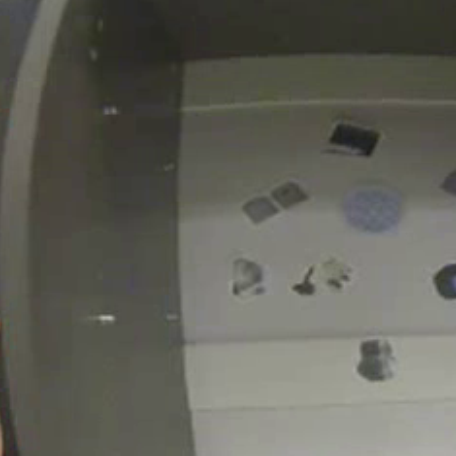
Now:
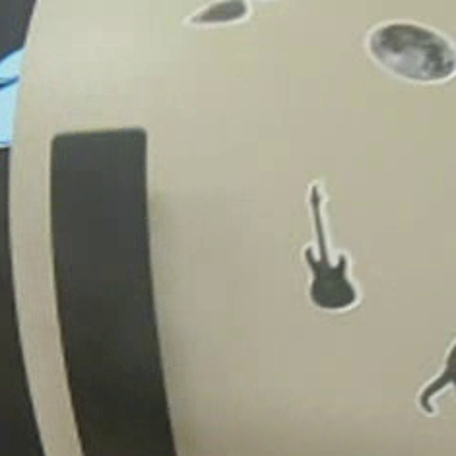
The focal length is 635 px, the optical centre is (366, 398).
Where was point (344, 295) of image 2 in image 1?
moved
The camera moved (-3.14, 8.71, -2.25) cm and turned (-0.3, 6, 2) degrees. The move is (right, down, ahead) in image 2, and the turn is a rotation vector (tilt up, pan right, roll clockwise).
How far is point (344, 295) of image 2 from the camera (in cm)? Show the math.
Match in image 1: it moved, so can't triangulate
Depth ~ 26.6 cm
